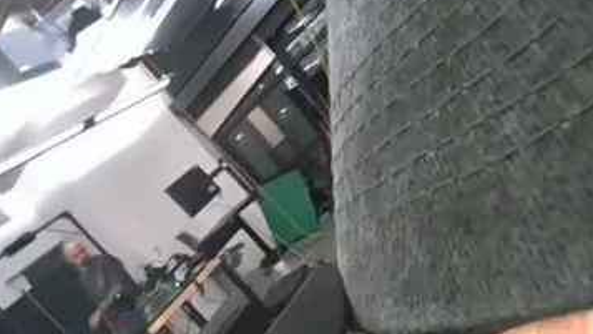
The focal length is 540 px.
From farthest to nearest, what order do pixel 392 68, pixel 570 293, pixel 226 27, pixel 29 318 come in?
pixel 226 27 → pixel 29 318 → pixel 392 68 → pixel 570 293

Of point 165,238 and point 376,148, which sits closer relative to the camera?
point 376,148

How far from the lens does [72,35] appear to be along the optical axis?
12.584 feet

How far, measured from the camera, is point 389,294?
0.087 meters

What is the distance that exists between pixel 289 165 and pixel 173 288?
1.757m

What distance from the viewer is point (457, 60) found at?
0.081 meters

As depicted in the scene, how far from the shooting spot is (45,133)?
4228 mm

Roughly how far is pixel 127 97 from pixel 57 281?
183.1cm

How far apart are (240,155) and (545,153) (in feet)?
16.181

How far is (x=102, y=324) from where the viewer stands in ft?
11.222

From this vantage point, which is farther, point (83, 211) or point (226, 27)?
point (226, 27)

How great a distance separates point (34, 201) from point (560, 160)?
436.0 cm

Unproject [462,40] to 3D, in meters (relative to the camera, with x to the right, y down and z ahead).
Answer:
(0.025, -0.019, 0.080)

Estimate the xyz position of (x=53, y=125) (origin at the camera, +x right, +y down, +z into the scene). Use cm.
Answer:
(-190.9, -32.2, 429.3)

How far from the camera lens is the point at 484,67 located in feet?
0.254

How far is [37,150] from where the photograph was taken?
13.594 ft

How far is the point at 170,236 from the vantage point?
4.146 m

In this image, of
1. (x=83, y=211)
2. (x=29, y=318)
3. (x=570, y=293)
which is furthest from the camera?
(x=83, y=211)

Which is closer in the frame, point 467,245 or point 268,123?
point 467,245

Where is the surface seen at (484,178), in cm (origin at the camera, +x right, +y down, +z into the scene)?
(2.7, 0.2, 7.5)

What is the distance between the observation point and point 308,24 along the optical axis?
4.588 metres

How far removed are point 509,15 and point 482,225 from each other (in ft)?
0.097

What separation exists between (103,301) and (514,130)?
3804 mm
